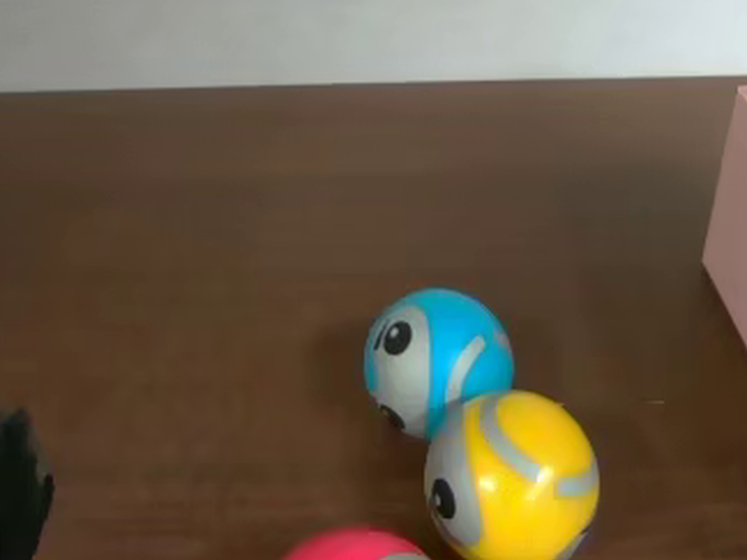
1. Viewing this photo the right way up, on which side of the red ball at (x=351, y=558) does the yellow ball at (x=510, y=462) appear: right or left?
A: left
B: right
B
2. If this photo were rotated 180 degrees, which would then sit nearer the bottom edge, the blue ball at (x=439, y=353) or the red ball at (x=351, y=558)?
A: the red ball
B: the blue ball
B
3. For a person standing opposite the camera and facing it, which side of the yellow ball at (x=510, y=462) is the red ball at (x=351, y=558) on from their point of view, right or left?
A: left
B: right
B
